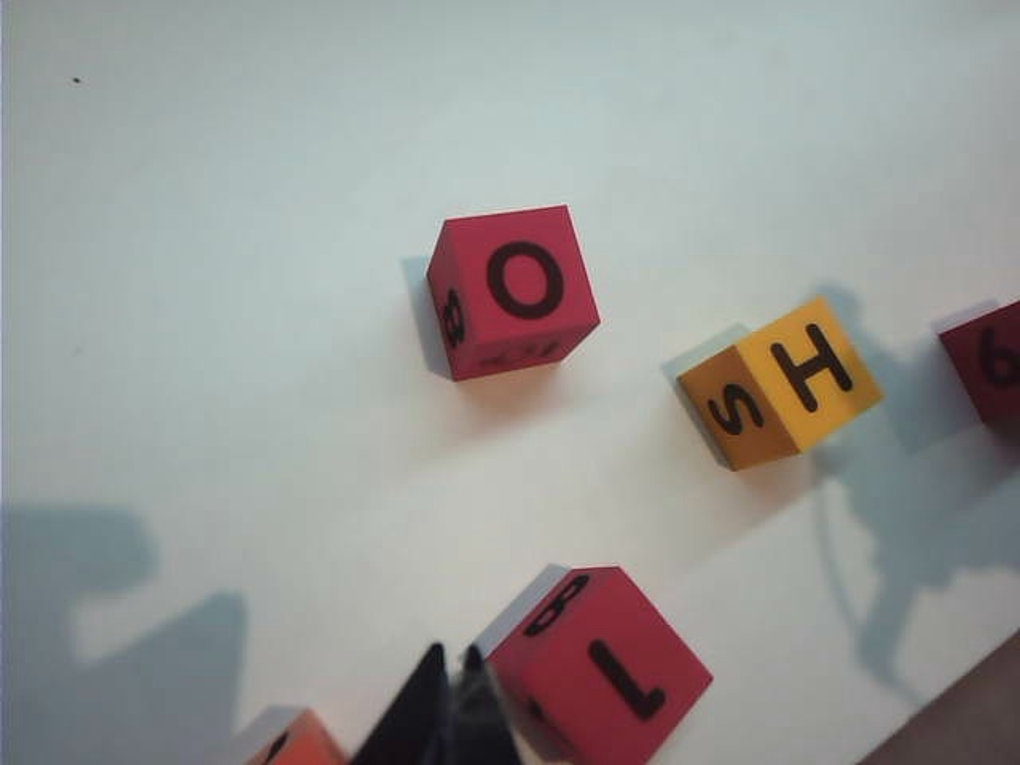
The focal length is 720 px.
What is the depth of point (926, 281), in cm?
39.0
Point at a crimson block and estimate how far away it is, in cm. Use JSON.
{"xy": [982, 346], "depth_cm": 36.1}
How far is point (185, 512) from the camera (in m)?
0.268
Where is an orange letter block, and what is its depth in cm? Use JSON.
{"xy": [791, 383], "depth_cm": 29.0}
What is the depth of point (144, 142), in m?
0.301
